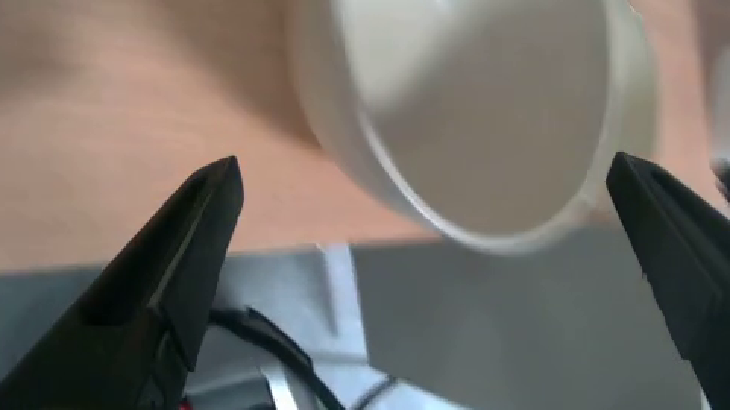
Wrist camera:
From the camera, how far is pixel (248,375), in mm? Just the number.

730

Please report the distance between the lens and pixel (632,111). (Unit: mm) Just the number.

304

In this picture, how far from the camera is pixel (228,377), in mm? Just the number.

717

Guess how far pixel (654,20) is from the lens. (Unit: mm) Just the number.

355

Find out if pixel (638,44) is farther than 600 mm from the camera

no

